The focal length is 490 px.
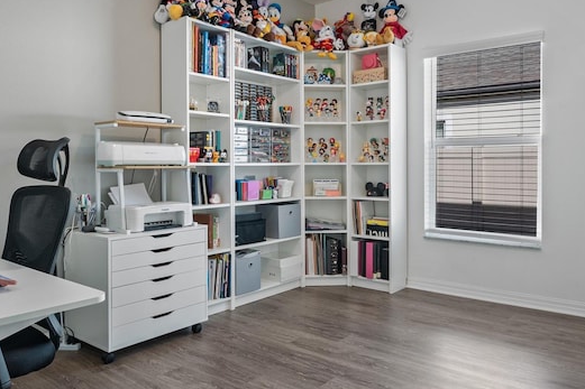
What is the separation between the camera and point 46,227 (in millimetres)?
1940

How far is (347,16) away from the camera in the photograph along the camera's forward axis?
4.49 meters

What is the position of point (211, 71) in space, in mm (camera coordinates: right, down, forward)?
(-580, -886, 3566)

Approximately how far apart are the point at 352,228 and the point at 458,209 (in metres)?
0.92

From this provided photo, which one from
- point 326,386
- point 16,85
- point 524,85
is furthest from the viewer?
point 524,85

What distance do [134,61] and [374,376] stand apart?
2578mm

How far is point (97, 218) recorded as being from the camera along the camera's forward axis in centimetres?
309

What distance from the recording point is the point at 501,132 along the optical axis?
12.7 ft

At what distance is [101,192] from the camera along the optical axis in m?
3.29

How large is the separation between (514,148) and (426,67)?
1.02m

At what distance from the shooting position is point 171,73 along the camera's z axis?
3511mm

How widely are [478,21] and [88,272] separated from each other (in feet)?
11.2

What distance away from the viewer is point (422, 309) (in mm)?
3679

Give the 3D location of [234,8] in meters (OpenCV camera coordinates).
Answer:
(-0.46, -1.46, 3.91)

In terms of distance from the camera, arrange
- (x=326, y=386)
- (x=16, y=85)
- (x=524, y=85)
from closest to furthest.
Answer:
(x=326, y=386) < (x=16, y=85) < (x=524, y=85)

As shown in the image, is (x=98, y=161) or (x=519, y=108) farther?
(x=519, y=108)

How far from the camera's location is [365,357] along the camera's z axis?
109 inches

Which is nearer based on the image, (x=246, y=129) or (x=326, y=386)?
(x=326, y=386)

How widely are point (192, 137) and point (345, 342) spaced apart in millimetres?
1783

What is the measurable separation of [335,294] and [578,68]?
249cm

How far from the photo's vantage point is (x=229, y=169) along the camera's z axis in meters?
3.71

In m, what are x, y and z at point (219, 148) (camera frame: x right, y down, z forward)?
(-0.55, -0.34, 3.71)
